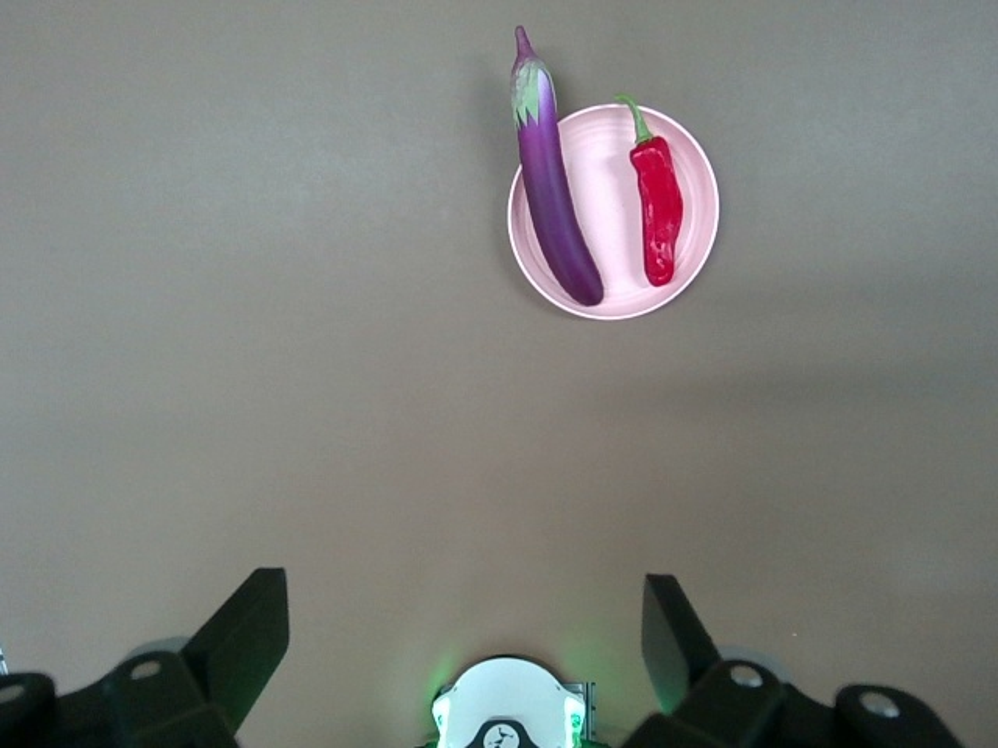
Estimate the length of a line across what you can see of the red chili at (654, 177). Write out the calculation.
True size ≈ 14.3 cm
Opposite edges: (646, 123), (670, 278)
Apparent size = √((670 - 646)² + (278 - 123)²) = 157 px
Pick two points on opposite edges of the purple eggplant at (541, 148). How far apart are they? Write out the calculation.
True size ≈ 23.3 cm
Opposite edges: (516, 43), (579, 302)
Apparent size = √((579 - 516)² + (302 - 43)²) = 267 px
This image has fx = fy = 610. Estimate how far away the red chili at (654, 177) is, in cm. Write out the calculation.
Distance from the camera = focal length · true size / apparent size = 610 · 14.3 / 157 = 55.6 cm
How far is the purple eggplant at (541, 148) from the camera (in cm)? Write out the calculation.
Distance from the camera = focal length · true size / apparent size = 610 · 23.3 / 267 = 53.2 cm
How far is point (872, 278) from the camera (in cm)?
59.6
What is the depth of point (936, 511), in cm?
65.4
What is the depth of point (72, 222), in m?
0.622
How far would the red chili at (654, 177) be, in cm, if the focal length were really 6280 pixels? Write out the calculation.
Distance from the camera = focal length · true size / apparent size = 6280 · 14.3 / 157 = 572.0 cm
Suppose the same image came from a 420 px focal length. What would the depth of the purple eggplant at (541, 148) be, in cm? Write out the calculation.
Distance from the camera = focal length · true size / apparent size = 420 · 23.3 / 267 = 36.7 cm
